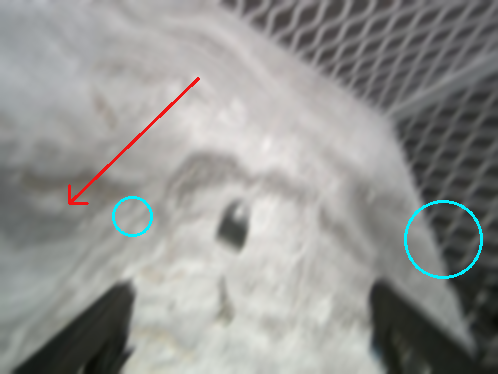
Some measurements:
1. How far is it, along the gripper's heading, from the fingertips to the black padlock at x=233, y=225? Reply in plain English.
Measured along the approach axis, the fingertips are short of the black padlock at x=233, y=225 by 0.166 meters.
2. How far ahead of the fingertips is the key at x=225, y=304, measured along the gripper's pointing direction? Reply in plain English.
The axial distance from the jaws to the key at x=225, y=304 is 0.105 meters.
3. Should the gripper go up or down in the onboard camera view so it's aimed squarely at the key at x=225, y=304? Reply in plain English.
As shown by the wrist cam, the gripper reaches the key at x=225, y=304 in aim by moving down.
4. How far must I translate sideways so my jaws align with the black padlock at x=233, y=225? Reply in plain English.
Seen from the wrist camera, the black padlock at x=233, y=225 is offset from the fingertips by 0.020 meters left.
